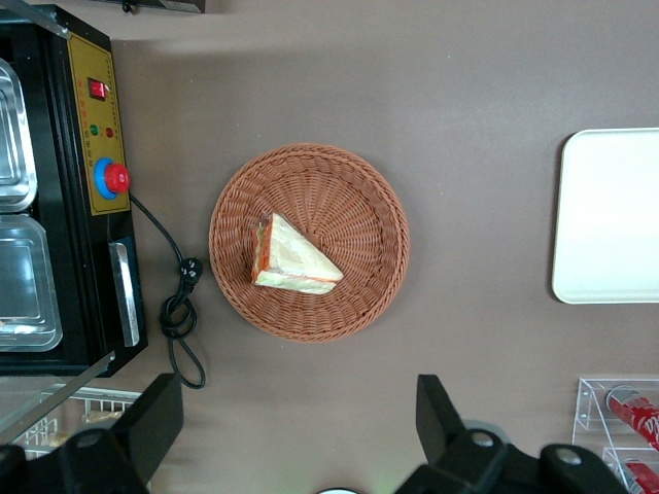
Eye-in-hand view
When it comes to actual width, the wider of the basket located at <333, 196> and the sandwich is the basket.
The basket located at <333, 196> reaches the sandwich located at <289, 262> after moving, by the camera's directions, 58 millimetres to the left, 99 millimetres down and 69 millimetres back.
